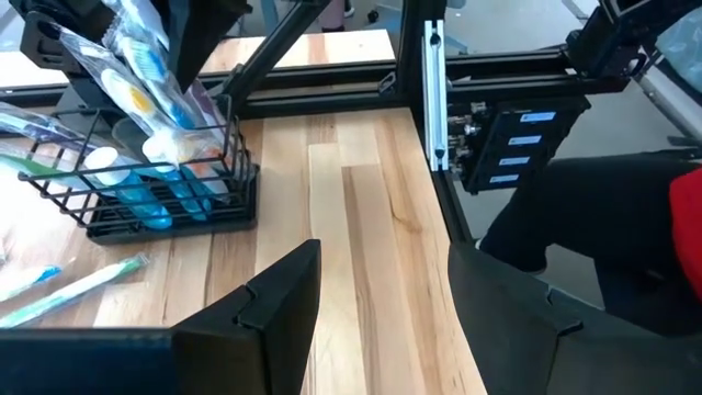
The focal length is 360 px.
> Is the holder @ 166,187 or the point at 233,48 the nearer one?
holder @ 166,187
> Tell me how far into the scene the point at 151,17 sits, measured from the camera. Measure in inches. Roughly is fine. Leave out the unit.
9
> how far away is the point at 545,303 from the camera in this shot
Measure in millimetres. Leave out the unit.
68
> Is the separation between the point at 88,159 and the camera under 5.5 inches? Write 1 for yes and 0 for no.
0
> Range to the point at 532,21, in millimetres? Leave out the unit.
2220
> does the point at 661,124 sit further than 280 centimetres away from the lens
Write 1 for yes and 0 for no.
0
